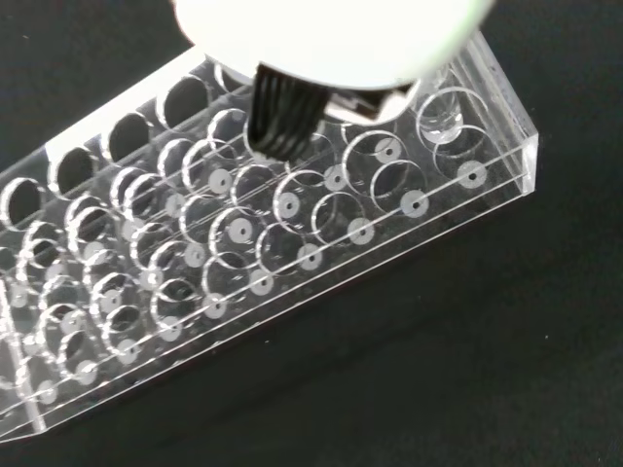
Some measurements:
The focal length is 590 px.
Seen from the camera, point (382, 247) lies at a depth of 0.242 m.
The scene depth at point (594, 146) is 0.224 m.
The camera's distance to point (7, 120) comes out to 0.322 m.
The estimated depth of point (135, 399) from the camera is 0.275 m.
As far as I can tell, point (279, 289) is 0.255 m from the camera.
